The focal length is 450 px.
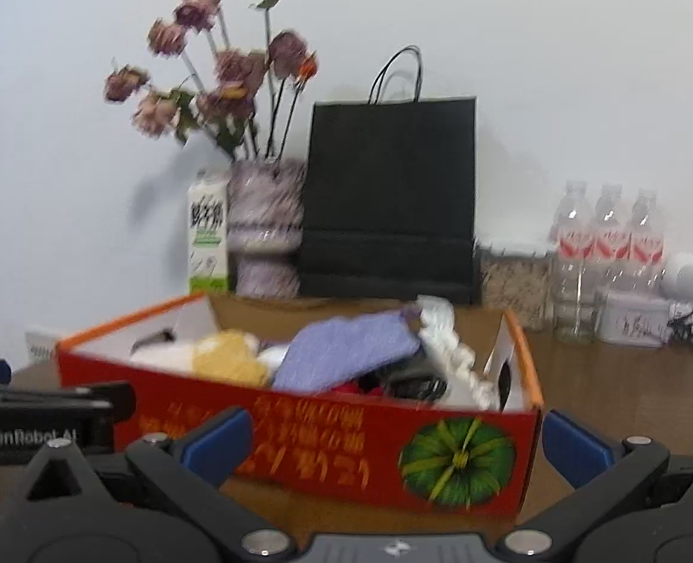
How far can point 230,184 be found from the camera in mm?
696

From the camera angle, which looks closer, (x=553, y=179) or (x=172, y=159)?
(x=553, y=179)

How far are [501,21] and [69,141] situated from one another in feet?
3.35

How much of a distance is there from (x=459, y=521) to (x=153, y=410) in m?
0.19

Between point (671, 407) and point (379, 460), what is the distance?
298 millimetres

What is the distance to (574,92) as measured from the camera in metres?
0.61

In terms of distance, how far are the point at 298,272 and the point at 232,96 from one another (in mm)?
300

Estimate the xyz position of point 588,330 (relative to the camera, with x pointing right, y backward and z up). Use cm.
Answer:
(32.3, -53.4, -6.4)

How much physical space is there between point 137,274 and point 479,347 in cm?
78.9

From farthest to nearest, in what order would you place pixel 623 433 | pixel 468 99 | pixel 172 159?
pixel 172 159
pixel 468 99
pixel 623 433

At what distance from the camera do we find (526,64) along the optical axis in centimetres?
62.9

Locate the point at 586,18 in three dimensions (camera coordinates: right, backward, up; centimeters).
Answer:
(38.8, -58.1, 45.7)

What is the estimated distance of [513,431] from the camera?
19.6 cm

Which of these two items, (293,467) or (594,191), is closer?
(293,467)

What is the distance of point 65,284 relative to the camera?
3.326 feet

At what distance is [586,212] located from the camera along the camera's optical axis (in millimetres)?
613

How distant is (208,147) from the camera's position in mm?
825

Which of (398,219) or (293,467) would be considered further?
(398,219)

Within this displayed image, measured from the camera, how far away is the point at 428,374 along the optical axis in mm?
274

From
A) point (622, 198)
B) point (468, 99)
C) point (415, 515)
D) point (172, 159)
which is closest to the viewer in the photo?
point (415, 515)

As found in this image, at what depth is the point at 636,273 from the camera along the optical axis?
1.886ft

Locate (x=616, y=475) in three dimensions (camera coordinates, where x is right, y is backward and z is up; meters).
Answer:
(0.049, -0.066, -0.036)

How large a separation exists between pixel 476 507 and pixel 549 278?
1.445 feet
